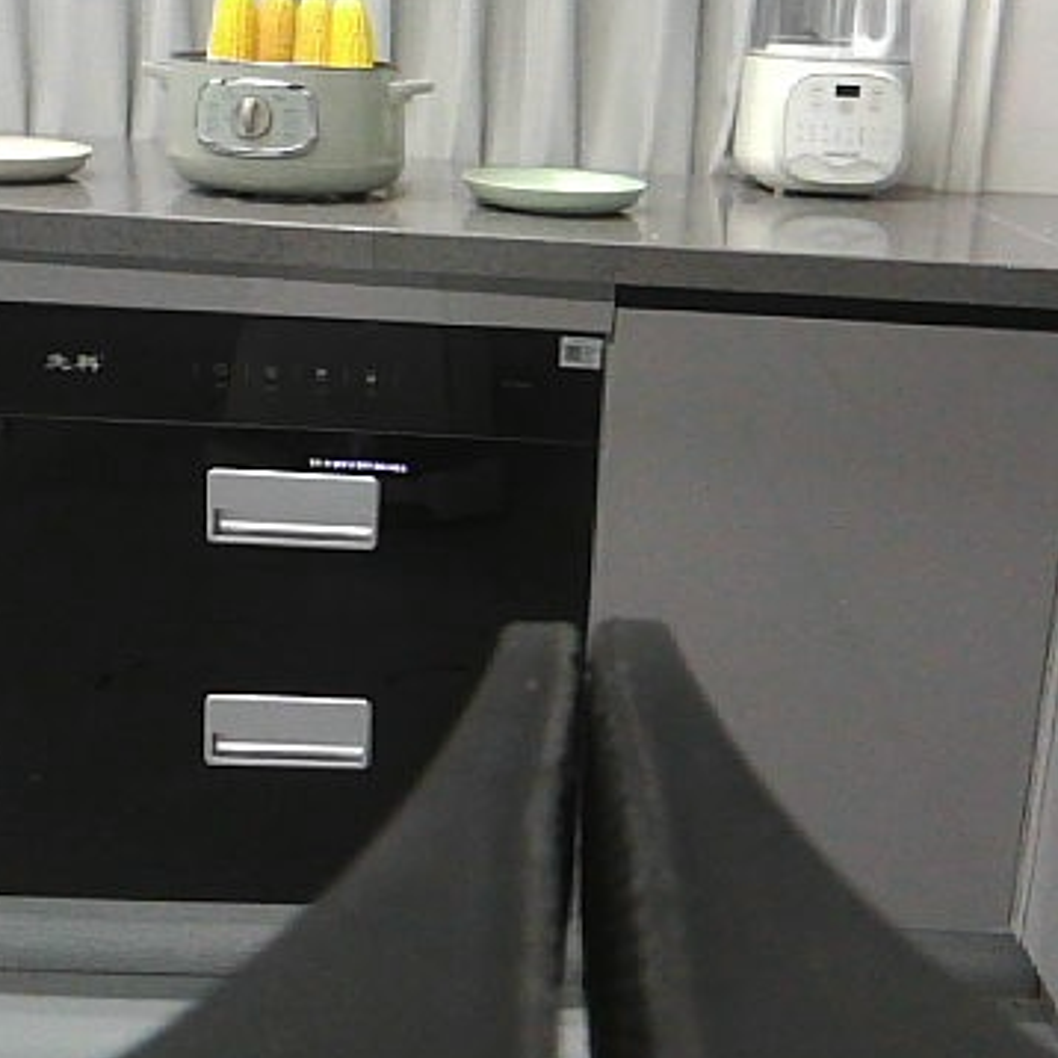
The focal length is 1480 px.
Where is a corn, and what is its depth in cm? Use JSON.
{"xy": [231, 13], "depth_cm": 155.1}
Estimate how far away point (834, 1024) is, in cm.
6.7
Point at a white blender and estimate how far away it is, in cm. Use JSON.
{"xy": [831, 54], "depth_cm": 177.7}
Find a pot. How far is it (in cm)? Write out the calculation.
Location: (252, 128)
Opposite edges: (166, 120), (399, 135)
Size in the image = √((399 - 166)² + (135 - 120)²) = 233 px
Real size ≈ 22.9 cm
Depth = focal length · real size / size in the image = 1480 · 22.9 / 233 = 145.5 cm
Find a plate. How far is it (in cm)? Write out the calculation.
Location: (509, 187)
Opposite edges: (467, 185), (638, 196)
Size in the image = √((638 - 467)² + (196 - 185)²) = 171 px
Real size ≈ 17.6 cm
Depth = focal length · real size / size in the image = 1480 · 17.6 / 171 = 152.3 cm
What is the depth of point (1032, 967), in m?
1.576
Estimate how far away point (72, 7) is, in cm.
191.2
